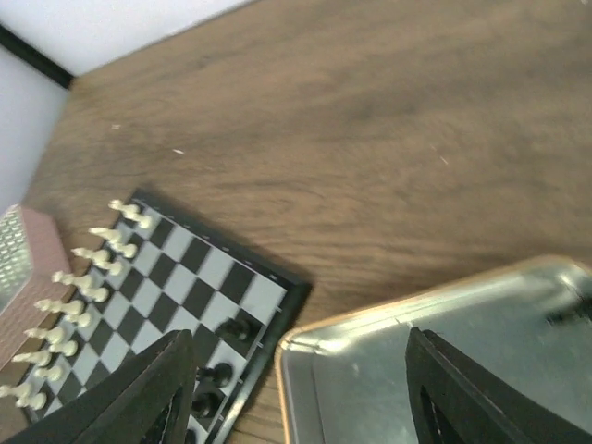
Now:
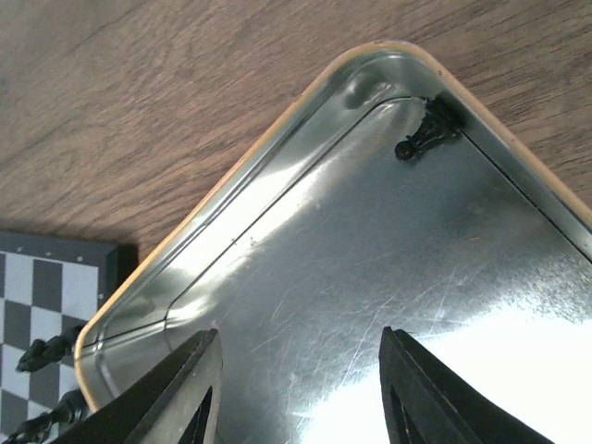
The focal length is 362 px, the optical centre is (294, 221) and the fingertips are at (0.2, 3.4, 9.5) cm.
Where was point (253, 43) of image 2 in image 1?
[460, 198]
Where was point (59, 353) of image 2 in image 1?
[234, 333]
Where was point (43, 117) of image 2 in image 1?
[277, 170]
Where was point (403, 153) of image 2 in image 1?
[553, 318]
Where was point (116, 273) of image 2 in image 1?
[296, 299]
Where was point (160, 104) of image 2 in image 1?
[373, 204]
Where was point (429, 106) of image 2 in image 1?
[581, 301]
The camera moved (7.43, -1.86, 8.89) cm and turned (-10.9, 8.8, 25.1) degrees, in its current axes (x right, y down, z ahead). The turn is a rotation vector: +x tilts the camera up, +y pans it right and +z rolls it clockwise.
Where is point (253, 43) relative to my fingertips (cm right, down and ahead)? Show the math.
Match in image 1: (460, 198)
Lens distortion: small
Corrected for the turn = (460, 198) rotated by (10.9, -8.8, -25.1) degrees = (365, 75)
Disparity in x = 365 - 253 = 112 px
Pixels from centre = 365 - 294 = 71 px
Depth = (focal length × move right - pixels from centre × move ahead) / disparity = (362 × 7.43 - 71 × 8.89) / 112 = (2689.66 - 631.19) / 112 = 2058.47 / 112 = 18.4 cm
Right of the camera ≈ -2.1 cm
Down from the camera ≈ -9.2 cm
Offset = (right, down, depth) - fingertips = (-2.1, -9.2, 18.4) - (0.2, 3.4, 9.5) = (-2.3, -12.6, 8.9) cm
Between the fingers? no
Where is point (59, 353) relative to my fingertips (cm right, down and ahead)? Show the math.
Match in image 1: (234, 333)
Lens distortion: small
Corrected for the turn = (234, 333) rotated by (10.9, -8.8, -25.1) degrees = (219, 291)
Disparity in x = 219 - 59 = 160 px
Pixels from centre = 219 - 294 = -75 px
Depth = (focal length × move right - pixels from centre × move ahead) / disparity = (362 × 7.43 - (-75) × 8.89) / 160 = (2689.66 - (-666.75)) / 160 = 3356.41 / 160 = 21.0 cm
Right of the camera ≈ -13.8 cm
Down from the camera ≈ 7.8 cm
Offset = (right, down, depth) - fingertips = (-13.8, 7.8, 21.0) - (0.2, 3.4, 9.5) = (-14.0, 4.4, 11.5) cm
Between the fingers? no
